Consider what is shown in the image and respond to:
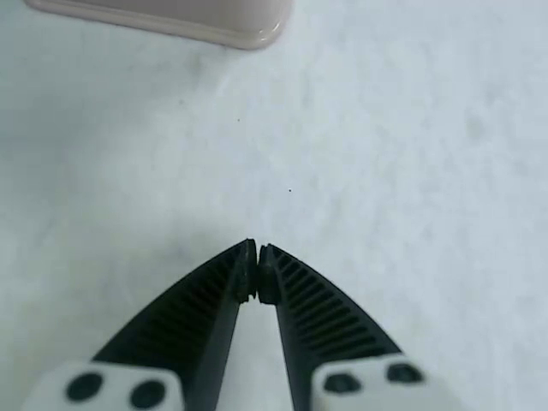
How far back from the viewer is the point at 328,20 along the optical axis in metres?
0.202

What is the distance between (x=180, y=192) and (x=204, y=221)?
0.017 m

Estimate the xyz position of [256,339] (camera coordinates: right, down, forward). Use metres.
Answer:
(-0.010, 0.052, 0.150)

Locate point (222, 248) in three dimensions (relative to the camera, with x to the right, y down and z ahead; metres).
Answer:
(-0.025, 0.018, 0.161)

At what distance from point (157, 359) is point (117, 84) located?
14.7 centimetres

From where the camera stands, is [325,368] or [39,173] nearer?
[325,368]

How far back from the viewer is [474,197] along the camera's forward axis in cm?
16.9

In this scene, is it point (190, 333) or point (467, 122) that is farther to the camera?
point (467, 122)

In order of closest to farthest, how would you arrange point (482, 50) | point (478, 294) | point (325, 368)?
1. point (325, 368)
2. point (478, 294)
3. point (482, 50)

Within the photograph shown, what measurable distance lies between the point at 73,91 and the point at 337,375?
7.02 inches

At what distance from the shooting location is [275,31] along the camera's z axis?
0.640ft

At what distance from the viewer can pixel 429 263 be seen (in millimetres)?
159

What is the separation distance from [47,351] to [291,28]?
18.2cm

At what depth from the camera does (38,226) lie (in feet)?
0.538

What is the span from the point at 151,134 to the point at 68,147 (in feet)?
0.121

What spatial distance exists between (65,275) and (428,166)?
16.1 cm

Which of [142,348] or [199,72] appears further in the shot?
[199,72]

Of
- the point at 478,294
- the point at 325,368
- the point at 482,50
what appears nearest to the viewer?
the point at 325,368

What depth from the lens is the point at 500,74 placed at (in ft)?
0.628

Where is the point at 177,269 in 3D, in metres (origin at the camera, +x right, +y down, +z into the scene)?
(-0.043, 0.026, 0.159)

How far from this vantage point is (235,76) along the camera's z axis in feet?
0.617

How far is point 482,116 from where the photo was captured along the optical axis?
18.2cm

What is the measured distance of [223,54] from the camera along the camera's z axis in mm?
192
